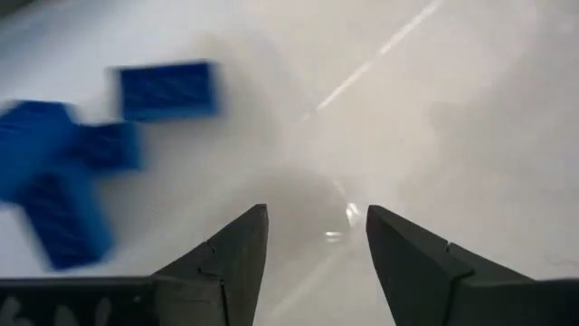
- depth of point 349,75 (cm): 21.1
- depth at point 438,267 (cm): 6.3
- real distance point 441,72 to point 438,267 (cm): 19.4
